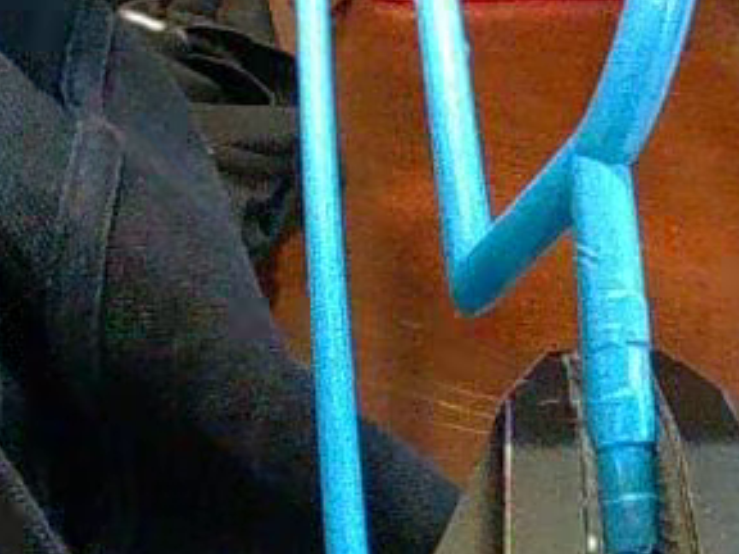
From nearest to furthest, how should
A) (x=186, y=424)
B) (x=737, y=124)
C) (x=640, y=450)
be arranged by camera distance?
(x=640, y=450) < (x=186, y=424) < (x=737, y=124)

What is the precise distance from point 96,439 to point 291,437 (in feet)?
0.118

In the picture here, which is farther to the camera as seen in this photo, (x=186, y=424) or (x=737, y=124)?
(x=737, y=124)

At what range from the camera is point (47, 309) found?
0.191 meters

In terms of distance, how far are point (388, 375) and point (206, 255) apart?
8.3cm

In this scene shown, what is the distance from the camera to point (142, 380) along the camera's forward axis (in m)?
0.198

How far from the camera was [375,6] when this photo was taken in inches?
17.42

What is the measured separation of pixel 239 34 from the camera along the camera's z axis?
377mm

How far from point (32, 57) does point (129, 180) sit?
0.036 metres

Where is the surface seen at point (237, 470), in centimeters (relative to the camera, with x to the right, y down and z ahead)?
(-2.4, 3.6, 20.0)

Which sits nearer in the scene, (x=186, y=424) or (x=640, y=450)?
(x=640, y=450)

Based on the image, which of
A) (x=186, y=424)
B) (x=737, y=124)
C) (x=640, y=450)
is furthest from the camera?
(x=737, y=124)

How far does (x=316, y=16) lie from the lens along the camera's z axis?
205 mm

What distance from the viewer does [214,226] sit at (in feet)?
0.714

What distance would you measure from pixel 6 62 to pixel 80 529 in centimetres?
8.9

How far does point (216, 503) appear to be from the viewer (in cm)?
20.4

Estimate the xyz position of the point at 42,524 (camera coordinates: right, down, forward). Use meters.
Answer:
(-0.045, 0.034, 0.154)

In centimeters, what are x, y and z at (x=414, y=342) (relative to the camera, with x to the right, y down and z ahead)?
(1.3, 1.8, 28.7)

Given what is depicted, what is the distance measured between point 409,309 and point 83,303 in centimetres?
12.1

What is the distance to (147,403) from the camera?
0.199 metres

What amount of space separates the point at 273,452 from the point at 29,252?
0.056m

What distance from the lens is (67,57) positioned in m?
0.233
